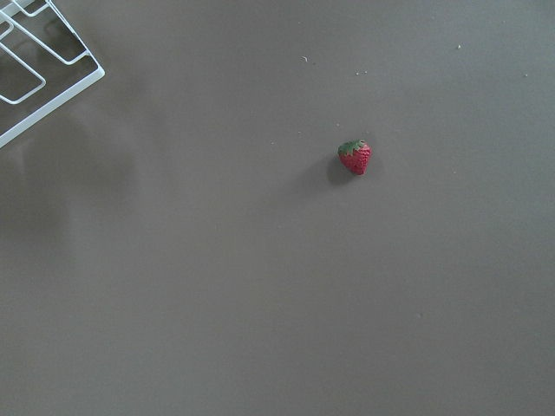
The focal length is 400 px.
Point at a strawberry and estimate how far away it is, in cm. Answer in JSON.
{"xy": [355, 153], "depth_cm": 40.8}
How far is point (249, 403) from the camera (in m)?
0.395
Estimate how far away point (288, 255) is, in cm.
41.8
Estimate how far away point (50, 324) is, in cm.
40.6
